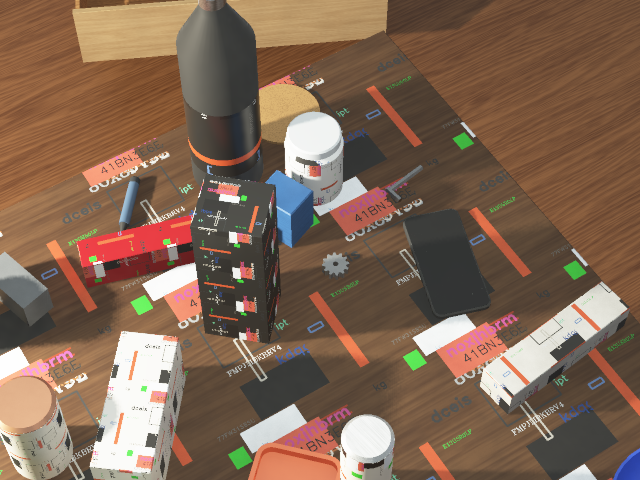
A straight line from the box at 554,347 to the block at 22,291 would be 0.60 m long.
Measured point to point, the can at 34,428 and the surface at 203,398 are 0.22 m apart.
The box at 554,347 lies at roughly 1.51 m from the camera.
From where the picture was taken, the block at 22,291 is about 1.56 m away.
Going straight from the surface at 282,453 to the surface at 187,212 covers 0.34 m.
